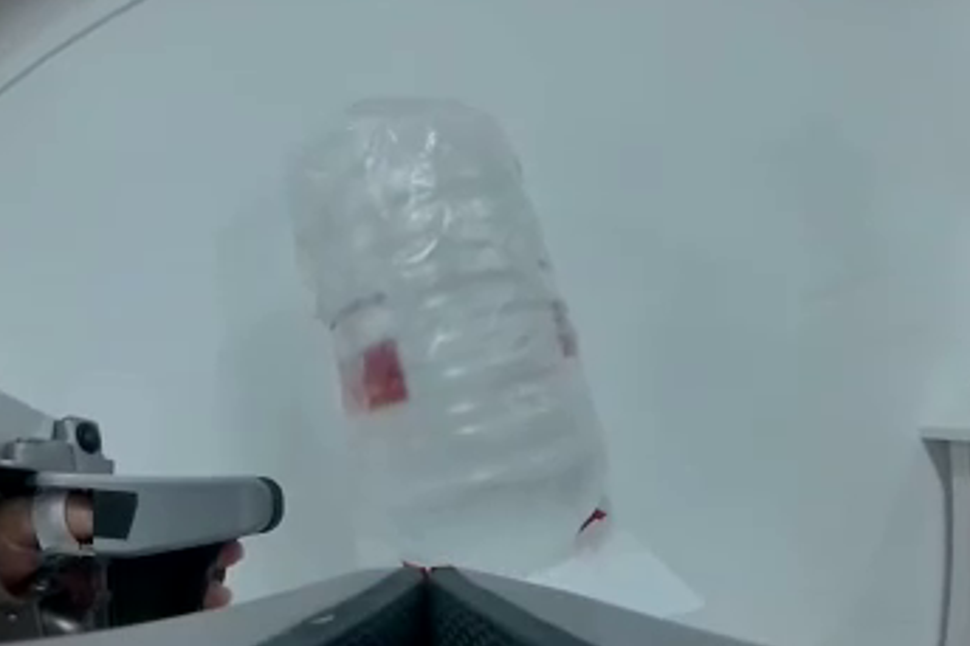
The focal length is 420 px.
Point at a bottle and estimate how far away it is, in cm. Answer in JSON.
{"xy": [477, 452], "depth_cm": 35.9}
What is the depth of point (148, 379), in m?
0.65
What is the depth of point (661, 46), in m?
0.67
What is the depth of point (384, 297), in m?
0.38
